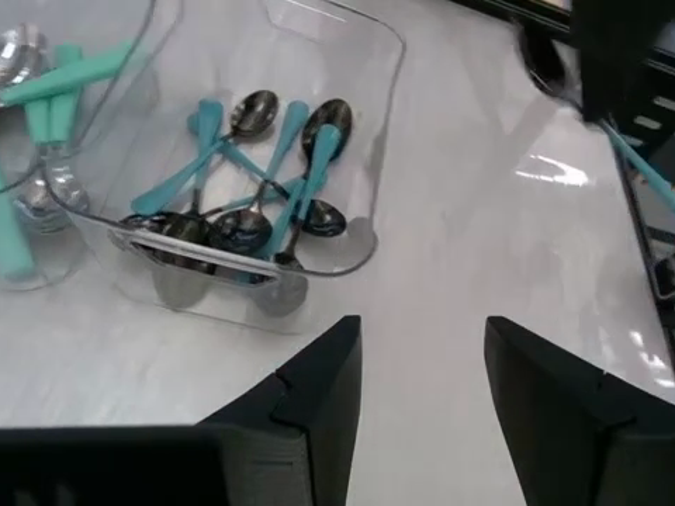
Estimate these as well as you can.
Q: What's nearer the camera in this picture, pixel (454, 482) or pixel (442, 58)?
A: pixel (454, 482)
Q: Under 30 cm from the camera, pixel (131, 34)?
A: No.
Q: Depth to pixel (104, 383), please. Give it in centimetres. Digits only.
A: 27.8
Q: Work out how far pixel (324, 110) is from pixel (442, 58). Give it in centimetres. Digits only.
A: 22.8
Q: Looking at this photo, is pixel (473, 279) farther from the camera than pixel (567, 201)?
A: No.
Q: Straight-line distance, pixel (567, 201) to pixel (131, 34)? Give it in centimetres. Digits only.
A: 46.5
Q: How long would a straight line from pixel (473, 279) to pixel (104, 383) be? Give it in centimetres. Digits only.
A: 27.6
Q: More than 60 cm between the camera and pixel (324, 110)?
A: No.
